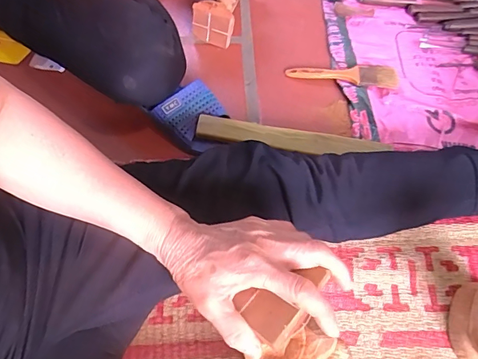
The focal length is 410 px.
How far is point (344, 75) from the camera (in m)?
0.69
